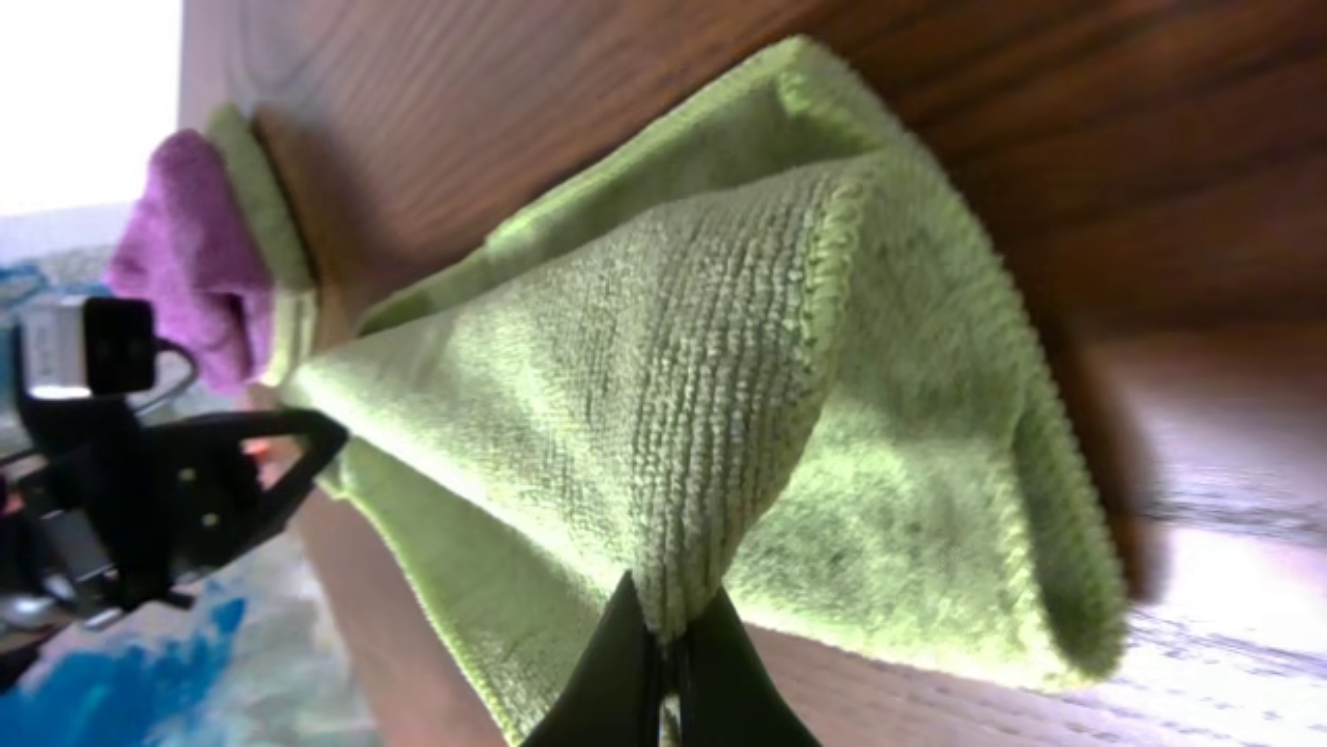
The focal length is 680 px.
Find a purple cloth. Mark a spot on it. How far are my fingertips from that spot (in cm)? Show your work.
Where the fingertips would meet: pixel (655, 618), depth ≈ 9.5 cm
Purple cloth: pixel (187, 262), depth ≈ 38.2 cm
Forward = object depth - fingertip depth = 38.2 - 9.5 = 28.7 cm
Right of the fingertips ≈ -26.9 cm
Down from the fingertips ≈ -9.7 cm
Distance = sqrt(forward^2 + right^2 + down^2) = sqrt(28.7^2 + (-26.9)^2 + (-9.7)^2) = 40.5 cm
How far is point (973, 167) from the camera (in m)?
0.095
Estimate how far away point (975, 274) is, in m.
0.094
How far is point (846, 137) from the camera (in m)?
0.104
